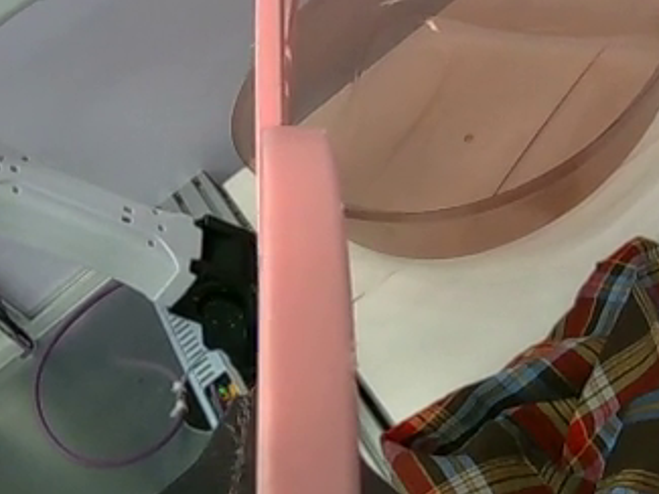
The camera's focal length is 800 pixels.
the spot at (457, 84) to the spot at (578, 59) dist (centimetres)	12
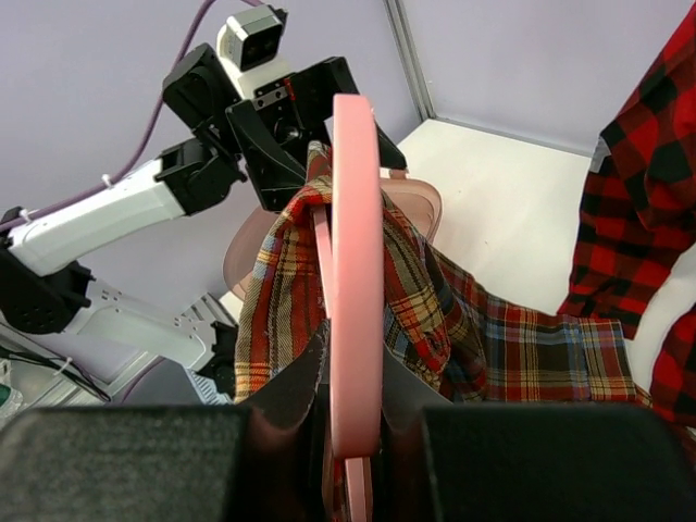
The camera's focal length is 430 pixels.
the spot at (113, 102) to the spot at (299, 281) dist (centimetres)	69
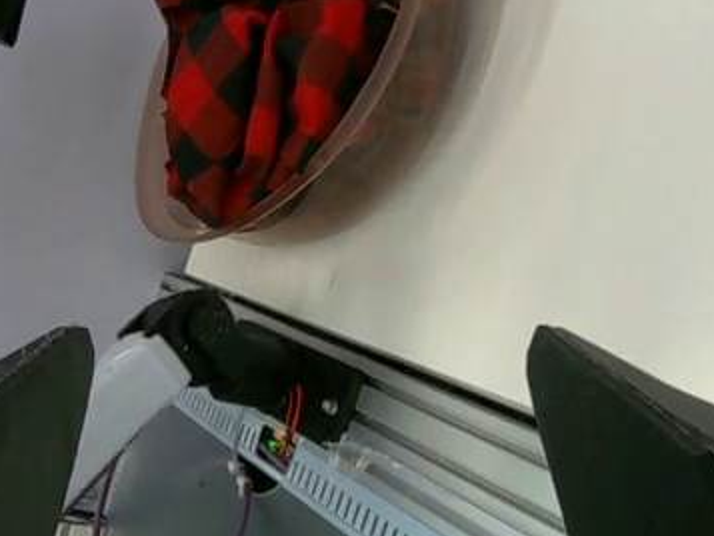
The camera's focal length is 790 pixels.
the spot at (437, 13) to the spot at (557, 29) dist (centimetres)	9
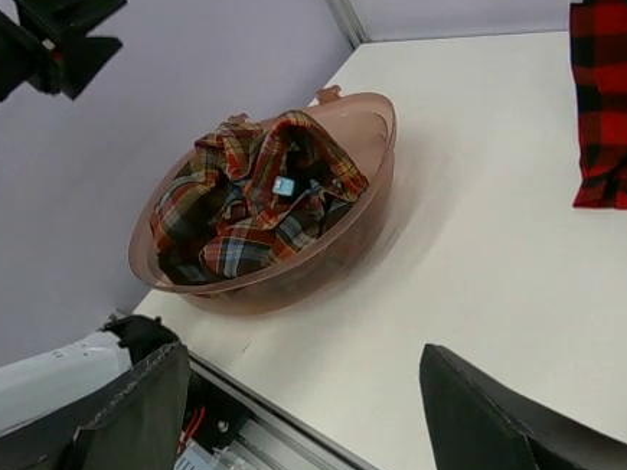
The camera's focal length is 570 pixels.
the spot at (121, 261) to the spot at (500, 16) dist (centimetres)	76
